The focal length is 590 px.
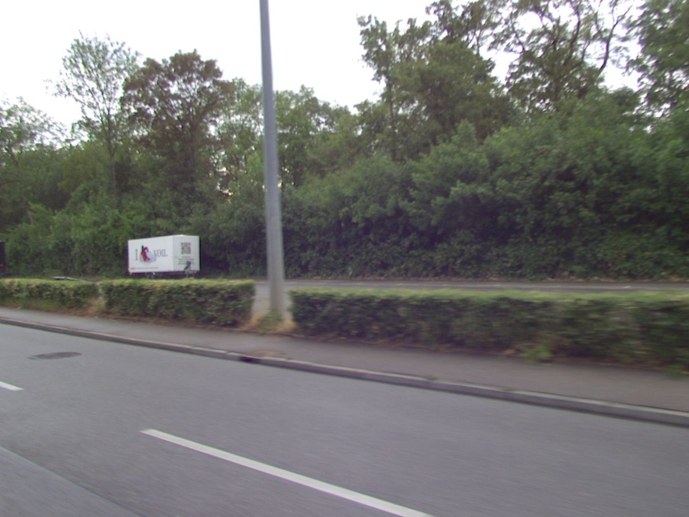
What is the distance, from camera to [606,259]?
22.6m

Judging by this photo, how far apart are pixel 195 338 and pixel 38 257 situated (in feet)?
170

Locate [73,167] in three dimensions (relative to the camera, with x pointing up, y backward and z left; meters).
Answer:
(9.11, -59.64, 27.86)

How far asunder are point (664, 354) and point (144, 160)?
53.9 m

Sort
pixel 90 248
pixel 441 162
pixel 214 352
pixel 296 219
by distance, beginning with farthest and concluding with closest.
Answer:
pixel 90 248 → pixel 296 219 → pixel 441 162 → pixel 214 352

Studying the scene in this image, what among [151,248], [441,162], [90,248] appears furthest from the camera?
[90,248]

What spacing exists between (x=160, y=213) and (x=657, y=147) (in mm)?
34480

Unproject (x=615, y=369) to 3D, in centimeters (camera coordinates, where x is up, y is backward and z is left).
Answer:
(-130, -713, -324)

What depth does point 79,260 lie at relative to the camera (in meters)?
46.7

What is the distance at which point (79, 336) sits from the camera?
1297 centimetres

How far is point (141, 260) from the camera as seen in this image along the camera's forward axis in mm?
41959

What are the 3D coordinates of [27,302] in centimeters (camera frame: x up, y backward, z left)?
(-140, -1912, 1046)

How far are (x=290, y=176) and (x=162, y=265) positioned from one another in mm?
11539

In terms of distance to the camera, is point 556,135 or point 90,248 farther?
point 90,248

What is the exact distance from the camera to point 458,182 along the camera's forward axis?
82.0 feet

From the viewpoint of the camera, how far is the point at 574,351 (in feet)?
25.5

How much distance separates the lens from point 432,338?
8816mm

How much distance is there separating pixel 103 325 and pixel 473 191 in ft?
53.8

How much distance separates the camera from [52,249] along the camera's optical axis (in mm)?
48706

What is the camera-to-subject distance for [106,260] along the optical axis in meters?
44.4

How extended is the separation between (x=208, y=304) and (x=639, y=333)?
28.0ft

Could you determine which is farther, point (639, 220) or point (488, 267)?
point (488, 267)
